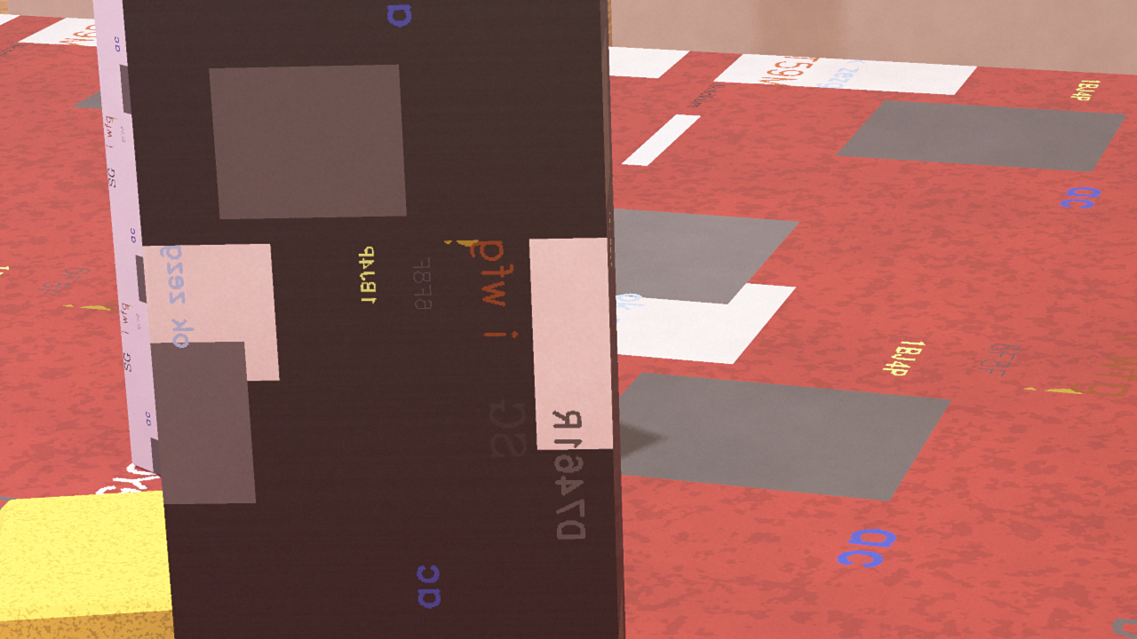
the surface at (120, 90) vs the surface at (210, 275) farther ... the surface at (120, 90)
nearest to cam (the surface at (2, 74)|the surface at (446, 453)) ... the surface at (446, 453)
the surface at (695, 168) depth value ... 105.9 centimetres
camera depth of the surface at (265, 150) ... 55.6 centimetres
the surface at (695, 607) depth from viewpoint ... 72.0 centimetres
